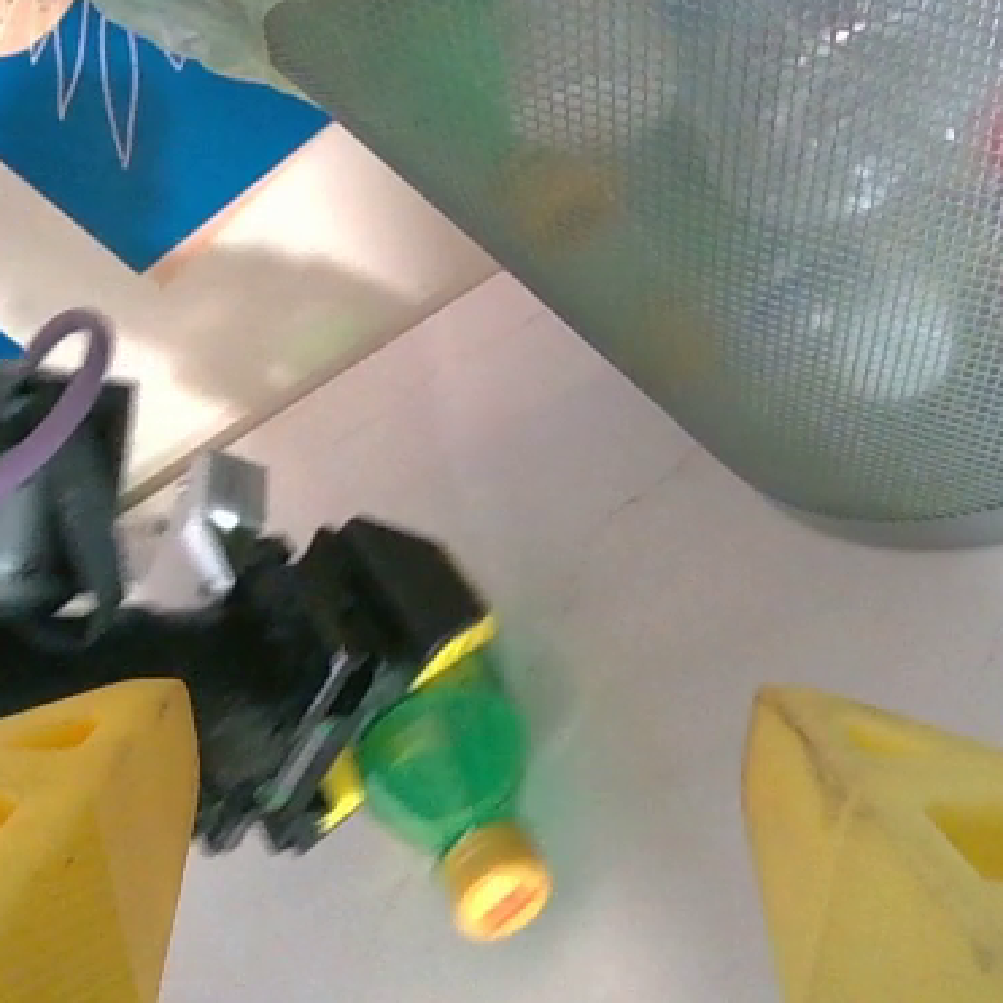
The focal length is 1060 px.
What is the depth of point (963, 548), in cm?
31.9
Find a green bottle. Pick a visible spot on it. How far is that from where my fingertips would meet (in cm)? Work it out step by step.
Where the fingertips would meet: at (471, 737), depth ~ 9.4 cm
Green bottle: at (446, 756), depth ~ 32.7 cm
Forward = object depth - fingertip depth = 32.7 - 9.4 = 23.3 cm
Right of the fingertips ~ -0.4 cm
Down from the fingertips ~ 8.9 cm
Distance = sqrt(forward**2 + right**2 + down**2) = sqrt(23.3**2 + (-0.4)**2 + 8.9**2) = 24.9 cm
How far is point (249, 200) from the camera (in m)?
0.669
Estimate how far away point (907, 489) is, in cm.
30.5
